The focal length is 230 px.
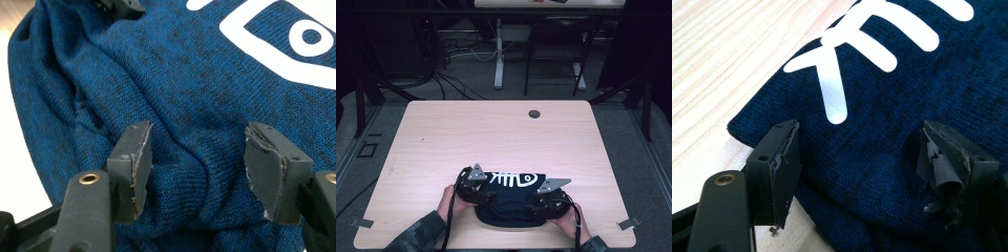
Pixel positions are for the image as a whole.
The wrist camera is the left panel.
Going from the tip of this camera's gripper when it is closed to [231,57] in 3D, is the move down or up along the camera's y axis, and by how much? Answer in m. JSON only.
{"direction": "up", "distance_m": 0.052}

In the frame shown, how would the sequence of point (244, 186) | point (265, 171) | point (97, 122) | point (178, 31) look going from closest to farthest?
point (265, 171) < point (244, 186) < point (97, 122) < point (178, 31)

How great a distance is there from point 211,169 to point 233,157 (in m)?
0.016

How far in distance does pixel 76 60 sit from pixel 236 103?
117 millimetres

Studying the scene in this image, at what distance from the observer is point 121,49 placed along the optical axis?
157 mm

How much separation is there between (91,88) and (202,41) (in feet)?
0.266

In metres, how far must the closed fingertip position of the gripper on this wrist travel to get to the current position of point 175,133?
0.014

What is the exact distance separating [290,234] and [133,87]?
11.1cm

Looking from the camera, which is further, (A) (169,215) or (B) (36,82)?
(B) (36,82)

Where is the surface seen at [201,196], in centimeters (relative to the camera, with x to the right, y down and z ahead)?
(1.4, 3.1, 9.8)

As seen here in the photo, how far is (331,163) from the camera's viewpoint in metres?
0.099

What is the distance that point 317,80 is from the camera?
0.450 ft

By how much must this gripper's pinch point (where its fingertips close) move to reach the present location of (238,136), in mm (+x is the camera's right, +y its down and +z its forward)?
(23, -1, 8)

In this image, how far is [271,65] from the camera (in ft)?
0.474

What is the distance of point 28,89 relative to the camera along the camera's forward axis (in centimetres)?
16.9

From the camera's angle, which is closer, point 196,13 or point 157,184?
point 157,184

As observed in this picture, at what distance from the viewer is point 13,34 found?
19.0cm

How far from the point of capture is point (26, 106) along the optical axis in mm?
163

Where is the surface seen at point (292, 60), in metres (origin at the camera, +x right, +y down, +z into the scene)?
(0.081, -0.043, 0.145)

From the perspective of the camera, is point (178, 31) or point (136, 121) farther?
point (178, 31)

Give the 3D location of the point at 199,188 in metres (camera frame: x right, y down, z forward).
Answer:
(0.013, 0.027, 0.098)

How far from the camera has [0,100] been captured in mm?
179

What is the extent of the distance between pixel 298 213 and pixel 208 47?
118 millimetres

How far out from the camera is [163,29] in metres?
0.165

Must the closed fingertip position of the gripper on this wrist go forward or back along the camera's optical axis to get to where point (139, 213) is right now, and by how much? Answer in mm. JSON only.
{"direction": "back", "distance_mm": 33}

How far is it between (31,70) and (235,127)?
0.154m

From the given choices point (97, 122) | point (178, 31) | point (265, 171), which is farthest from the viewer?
point (178, 31)
